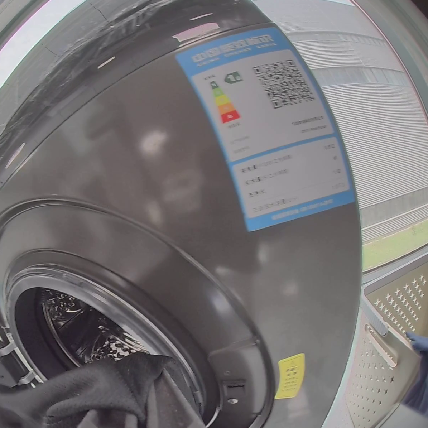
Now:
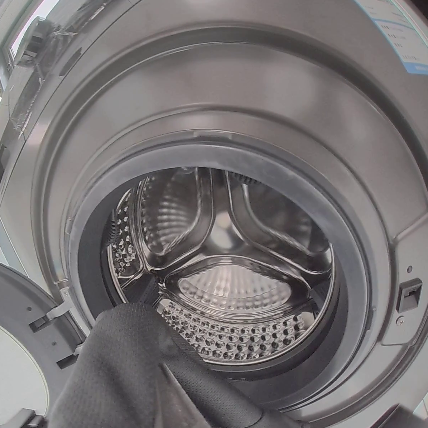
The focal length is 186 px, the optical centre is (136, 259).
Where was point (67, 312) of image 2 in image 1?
[13, 351]
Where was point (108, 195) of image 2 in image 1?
[28, 289]
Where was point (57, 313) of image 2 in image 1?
[4, 352]
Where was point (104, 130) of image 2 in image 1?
[22, 246]
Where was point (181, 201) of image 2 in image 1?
hidden
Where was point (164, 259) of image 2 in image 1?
hidden
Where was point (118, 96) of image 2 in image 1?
[27, 227]
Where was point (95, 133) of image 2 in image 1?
[17, 244]
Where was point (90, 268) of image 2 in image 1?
[27, 322]
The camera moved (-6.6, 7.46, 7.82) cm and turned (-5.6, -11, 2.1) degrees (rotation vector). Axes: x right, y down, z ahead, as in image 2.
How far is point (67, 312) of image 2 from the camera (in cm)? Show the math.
Same point in image 1: (13, 351)
Lens distortion: too large to triangulate
Estimated depth ≈ 29.4 cm
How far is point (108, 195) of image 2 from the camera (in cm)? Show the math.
Same point in image 1: (28, 289)
Lens distortion: too large to triangulate
Estimated depth ≈ 15.5 cm
